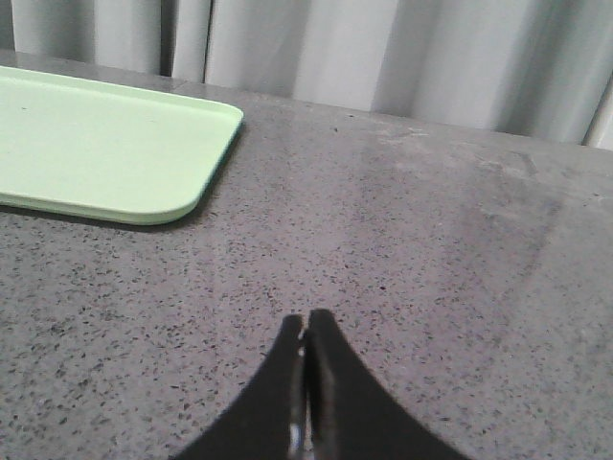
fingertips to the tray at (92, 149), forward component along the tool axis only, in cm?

27.9 cm

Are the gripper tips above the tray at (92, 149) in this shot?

no

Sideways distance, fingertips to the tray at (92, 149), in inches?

left by 6.9 in

